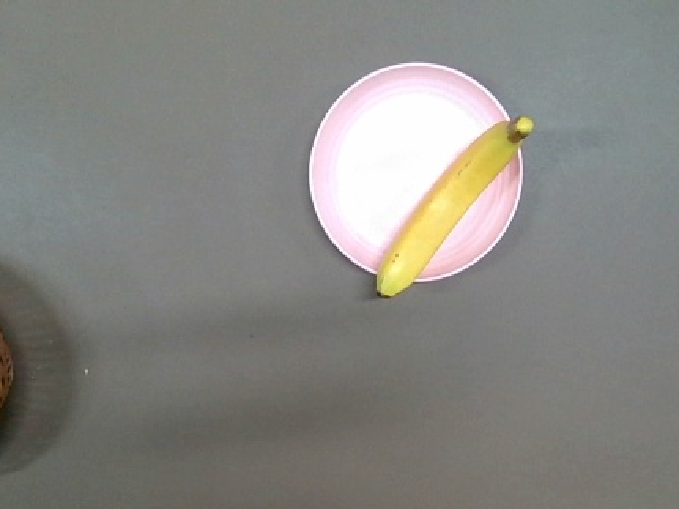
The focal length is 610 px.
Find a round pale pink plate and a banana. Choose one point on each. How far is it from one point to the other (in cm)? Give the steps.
Round pale pink plate: pixel (402, 122), depth ≈ 56.0 cm
Banana: pixel (493, 148), depth ≈ 51.7 cm
Offset in the image plane ≈ 8.5 cm
Depth offset = 56.0 - 51.7 = 4.3 cm
Straight-line distance = sqrt(offset in the image plane^2 + depth offset^2) = sqrt(8.5^2 + 4.3^2) = 9.5 cm
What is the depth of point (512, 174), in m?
0.56
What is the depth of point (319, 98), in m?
0.57
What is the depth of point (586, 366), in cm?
60.6
